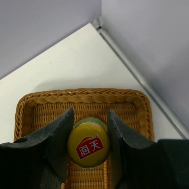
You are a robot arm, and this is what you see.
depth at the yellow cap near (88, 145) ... 112 mm
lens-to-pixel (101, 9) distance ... 429 mm
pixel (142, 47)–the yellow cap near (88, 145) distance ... 325 mm
